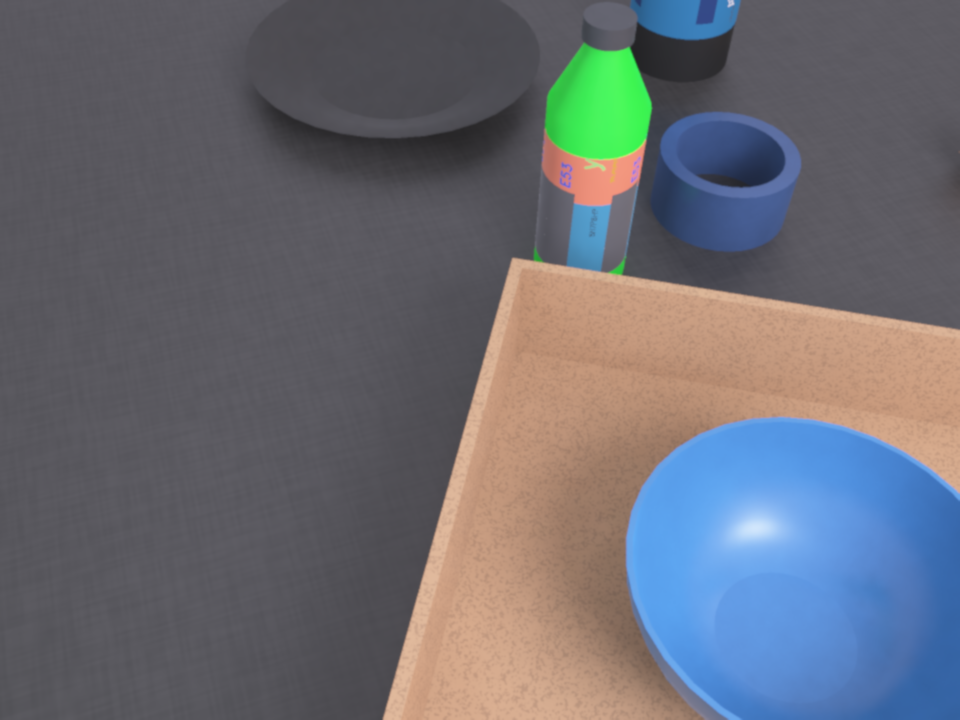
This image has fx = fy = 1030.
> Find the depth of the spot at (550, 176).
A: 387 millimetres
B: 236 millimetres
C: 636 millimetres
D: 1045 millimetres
C
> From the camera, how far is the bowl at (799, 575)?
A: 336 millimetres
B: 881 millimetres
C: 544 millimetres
C
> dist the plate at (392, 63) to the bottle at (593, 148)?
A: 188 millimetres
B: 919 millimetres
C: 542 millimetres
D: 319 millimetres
D
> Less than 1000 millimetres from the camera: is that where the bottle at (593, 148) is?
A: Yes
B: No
A
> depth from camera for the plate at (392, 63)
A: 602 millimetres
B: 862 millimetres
B
